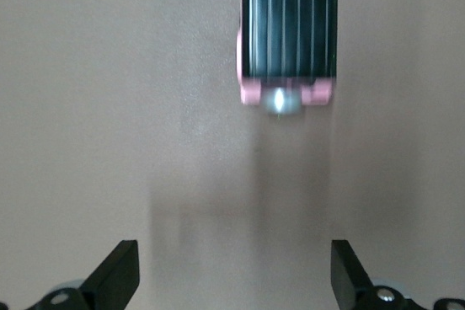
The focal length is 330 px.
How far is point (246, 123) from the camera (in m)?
0.189
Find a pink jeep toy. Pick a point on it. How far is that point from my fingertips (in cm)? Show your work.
Where the fingertips would meet: at (235, 245), depth: about 16.4 cm
Pink jeep toy: at (285, 39), depth: about 14.3 cm
Ahead = object depth - fingertip depth = 14.3 - 16.4 = -2.1 cm
Right of the fingertips: about 2.3 cm
Down from the fingertips: about -9.9 cm
Straight-line distance = sqrt(ahead^2 + right^2 + down^2) = sqrt((-2.1)^2 + 2.3^2 + (-9.9)^2) = 10.4 cm
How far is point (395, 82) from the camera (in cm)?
18.5
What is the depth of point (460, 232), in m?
0.187
